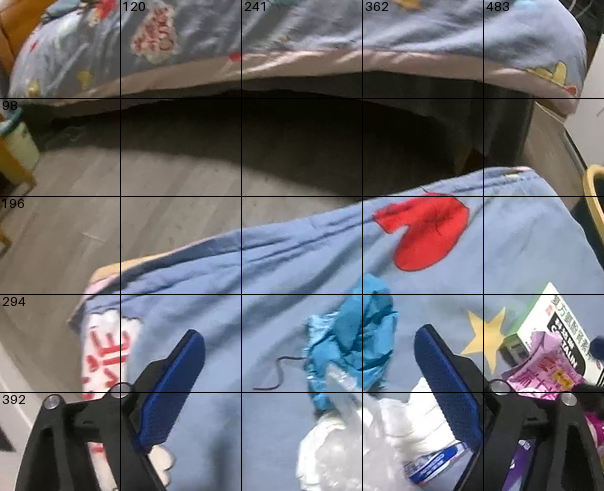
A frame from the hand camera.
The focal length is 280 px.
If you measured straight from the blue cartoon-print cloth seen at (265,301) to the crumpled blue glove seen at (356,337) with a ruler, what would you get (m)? About 0.066 metres.
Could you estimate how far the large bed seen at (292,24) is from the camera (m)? That's 0.366 metres.
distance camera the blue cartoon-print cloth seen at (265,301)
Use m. I'd say 0.179 metres.
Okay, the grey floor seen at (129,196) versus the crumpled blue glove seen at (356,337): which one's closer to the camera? The crumpled blue glove is closer to the camera.
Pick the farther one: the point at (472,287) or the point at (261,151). It would be the point at (261,151).
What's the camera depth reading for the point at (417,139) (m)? Roughly 0.636 metres from the viewpoint.
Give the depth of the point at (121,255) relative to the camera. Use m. The point at (121,255) sits about 0.494 metres away.
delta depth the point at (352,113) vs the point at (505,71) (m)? Approximately 0.464 metres.
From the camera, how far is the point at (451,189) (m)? Estimated at 0.222 metres.
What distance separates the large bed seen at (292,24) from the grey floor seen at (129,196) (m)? It comes to 0.521 metres.
